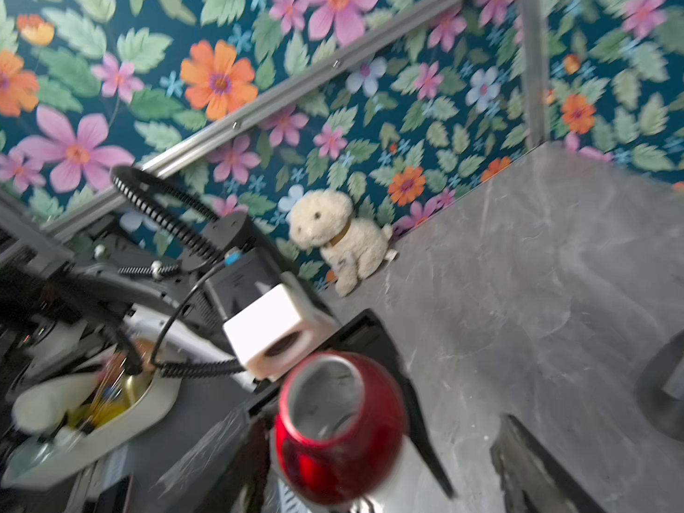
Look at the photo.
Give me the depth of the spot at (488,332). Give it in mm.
The spot at (488,332) sits about 510 mm away.
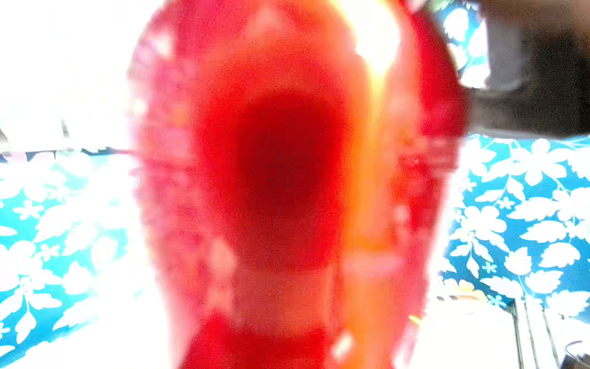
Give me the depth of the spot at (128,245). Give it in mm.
The spot at (128,245) sits about 527 mm away.
